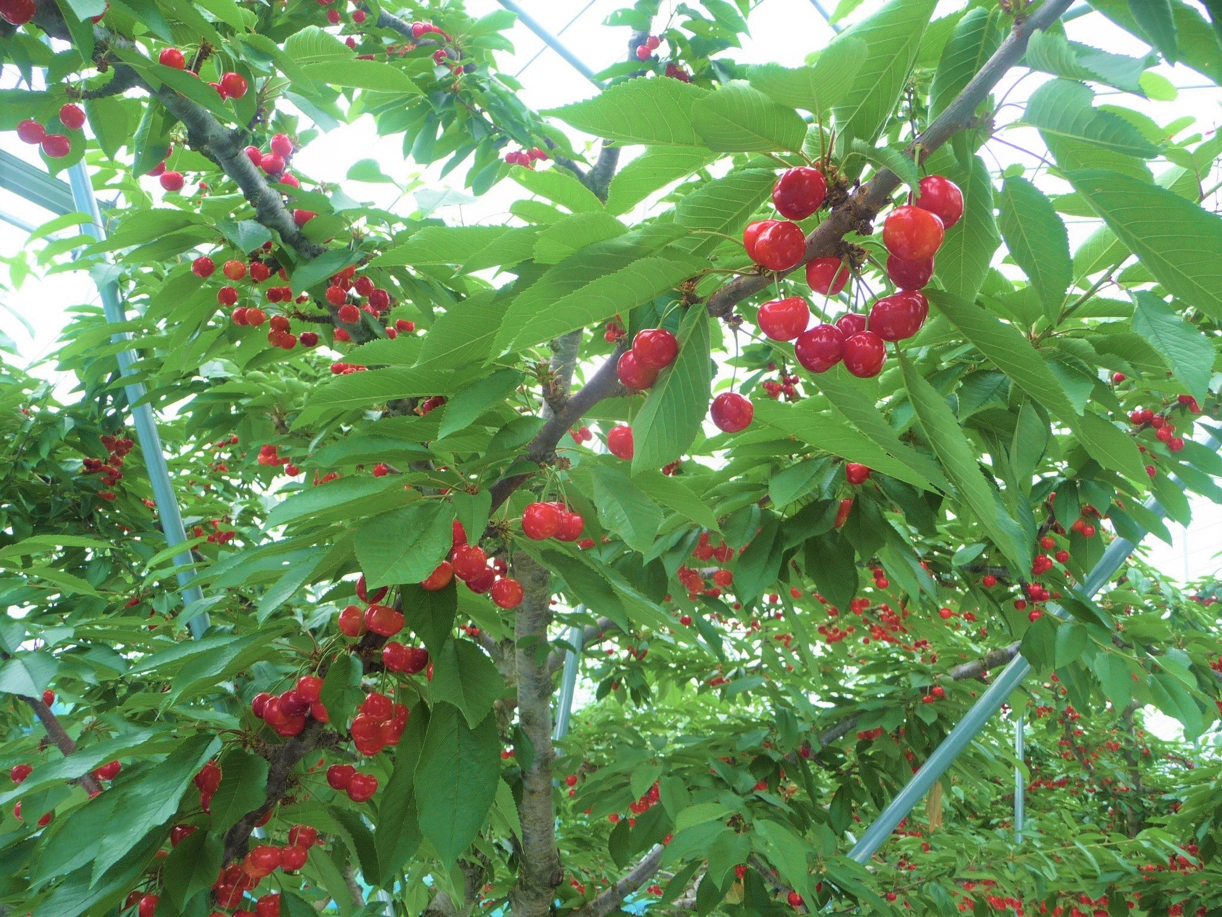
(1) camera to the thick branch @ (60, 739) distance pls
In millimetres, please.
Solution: About 969 mm from the camera.
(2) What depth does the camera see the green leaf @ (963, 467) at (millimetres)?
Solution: The green leaf @ (963, 467) sits about 461 mm away.
